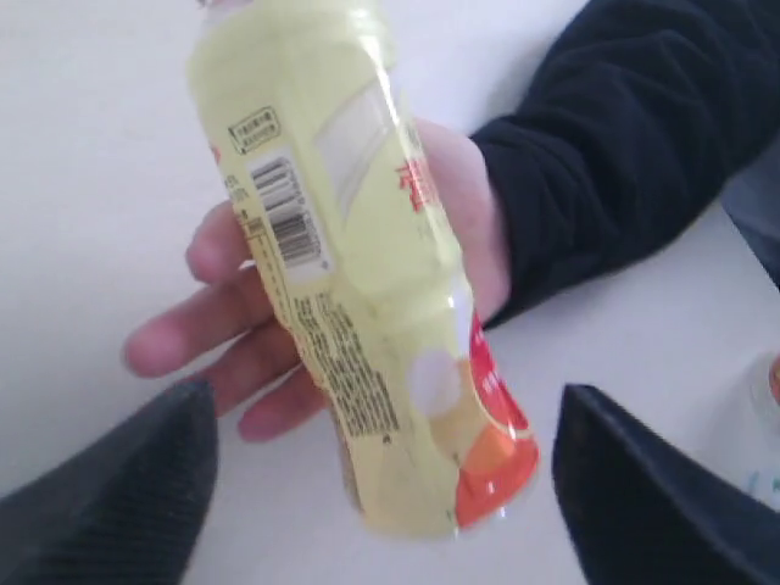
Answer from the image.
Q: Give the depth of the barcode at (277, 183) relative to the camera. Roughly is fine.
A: Around 126 millimetres
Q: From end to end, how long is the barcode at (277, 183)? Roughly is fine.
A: Around 23 millimetres
